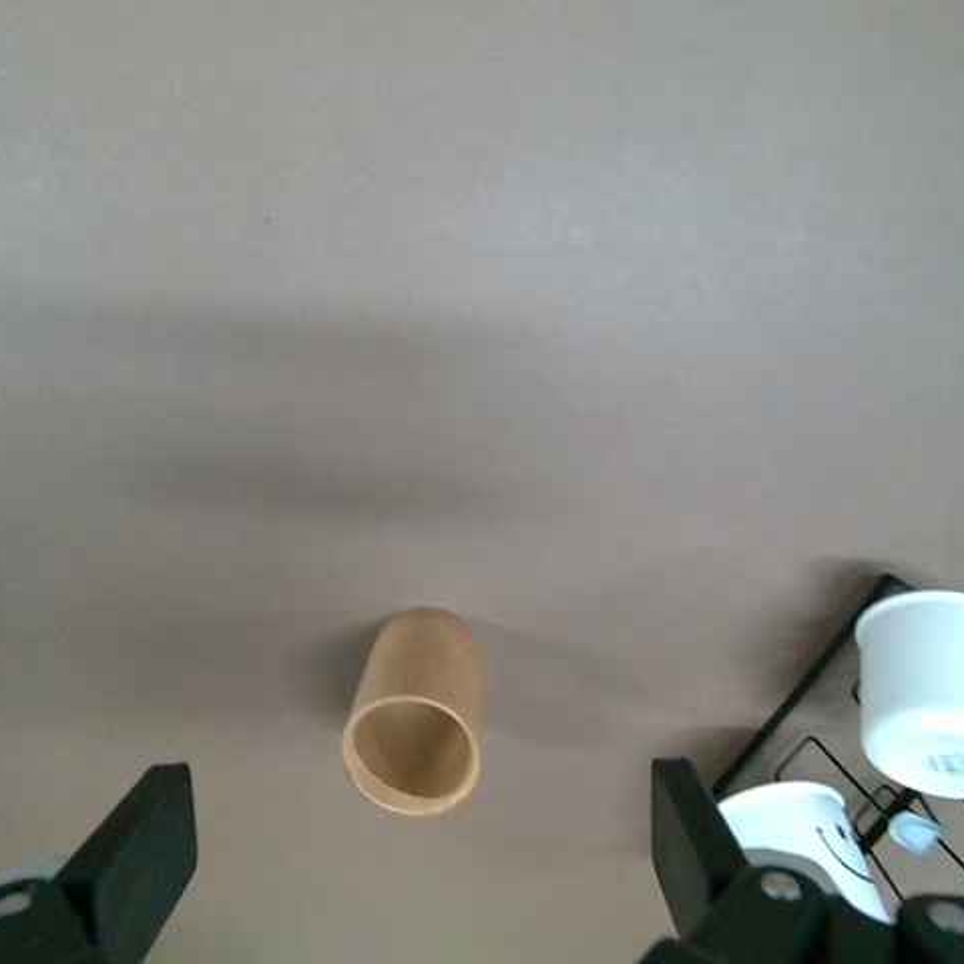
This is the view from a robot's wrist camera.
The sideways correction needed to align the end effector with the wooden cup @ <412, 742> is 2.8 cm to the left.
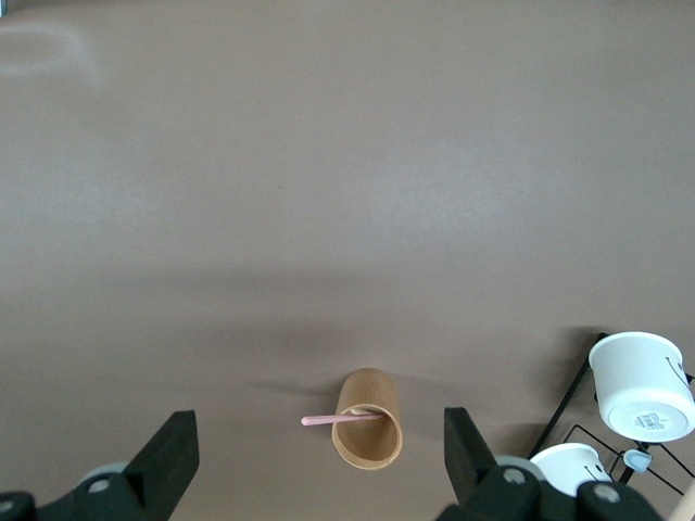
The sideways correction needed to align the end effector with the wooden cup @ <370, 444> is 4.0 cm to the right.
